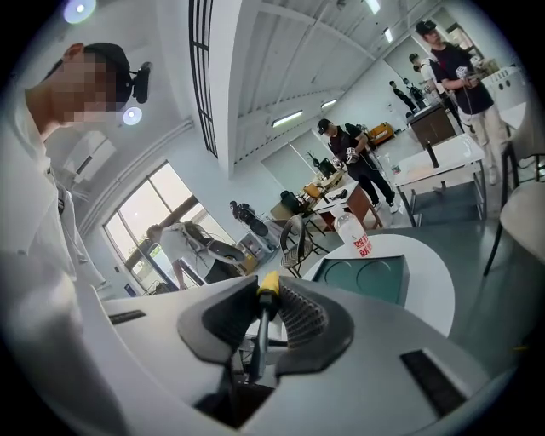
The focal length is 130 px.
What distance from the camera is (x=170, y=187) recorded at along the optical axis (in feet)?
11.36

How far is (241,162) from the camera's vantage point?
13.174ft

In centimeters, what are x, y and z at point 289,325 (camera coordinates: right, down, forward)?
(1.5, 8.8, 8.1)

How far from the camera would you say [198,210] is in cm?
371.9

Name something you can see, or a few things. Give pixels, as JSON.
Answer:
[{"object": "screwdriver", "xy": [263, 329]}, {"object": "clear plastic bottle", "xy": [351, 235]}]

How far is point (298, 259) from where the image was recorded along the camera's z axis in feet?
3.69

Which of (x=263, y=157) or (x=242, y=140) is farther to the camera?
(x=263, y=157)

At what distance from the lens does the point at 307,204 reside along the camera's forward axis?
3.99 m

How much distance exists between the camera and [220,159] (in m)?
3.37

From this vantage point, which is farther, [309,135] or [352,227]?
[309,135]

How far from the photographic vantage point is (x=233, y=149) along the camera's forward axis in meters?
2.71

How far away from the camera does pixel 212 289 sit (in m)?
0.07

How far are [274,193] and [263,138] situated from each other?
185.2cm

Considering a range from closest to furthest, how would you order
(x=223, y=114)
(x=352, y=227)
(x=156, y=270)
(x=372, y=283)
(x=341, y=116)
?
(x=372, y=283) → (x=352, y=227) → (x=223, y=114) → (x=156, y=270) → (x=341, y=116)

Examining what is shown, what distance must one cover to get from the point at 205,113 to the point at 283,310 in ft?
11.61

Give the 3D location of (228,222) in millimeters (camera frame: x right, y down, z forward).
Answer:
(-1261, 284, 3754)

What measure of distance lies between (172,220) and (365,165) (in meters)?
4.88

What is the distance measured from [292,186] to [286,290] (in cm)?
456.1
